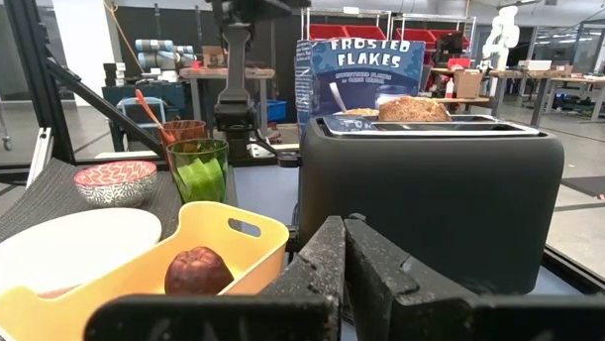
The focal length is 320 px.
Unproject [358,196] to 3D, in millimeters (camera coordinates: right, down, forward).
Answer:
(46, 21, 259)

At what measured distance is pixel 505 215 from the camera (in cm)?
27.5

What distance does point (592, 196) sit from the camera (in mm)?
2483

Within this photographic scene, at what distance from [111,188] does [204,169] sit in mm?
155

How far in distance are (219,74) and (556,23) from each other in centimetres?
509.0

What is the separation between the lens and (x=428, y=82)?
12.999 feet

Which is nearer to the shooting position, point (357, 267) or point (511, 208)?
point (357, 267)

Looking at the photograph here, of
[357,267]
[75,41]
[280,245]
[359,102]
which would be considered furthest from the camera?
[75,41]

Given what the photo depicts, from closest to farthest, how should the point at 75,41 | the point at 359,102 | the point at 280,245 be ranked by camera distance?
the point at 280,245, the point at 359,102, the point at 75,41

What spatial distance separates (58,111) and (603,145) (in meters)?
5.420

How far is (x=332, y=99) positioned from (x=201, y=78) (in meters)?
2.510

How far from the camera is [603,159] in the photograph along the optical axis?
340.6cm

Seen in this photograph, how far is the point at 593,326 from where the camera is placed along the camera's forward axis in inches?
1.32

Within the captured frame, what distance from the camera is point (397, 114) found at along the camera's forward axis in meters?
0.336

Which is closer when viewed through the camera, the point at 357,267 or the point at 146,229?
the point at 357,267

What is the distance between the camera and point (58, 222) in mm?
436

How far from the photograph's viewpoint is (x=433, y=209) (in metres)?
0.269

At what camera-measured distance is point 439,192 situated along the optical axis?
0.264m

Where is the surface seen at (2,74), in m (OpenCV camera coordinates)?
(-3.556, -1.134, 3.843)

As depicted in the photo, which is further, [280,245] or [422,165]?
[280,245]

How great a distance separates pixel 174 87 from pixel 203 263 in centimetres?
265.8

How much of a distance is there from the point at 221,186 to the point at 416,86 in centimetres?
34.7

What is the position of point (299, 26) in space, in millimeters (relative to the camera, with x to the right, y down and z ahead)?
(-34, -1828, 4061)
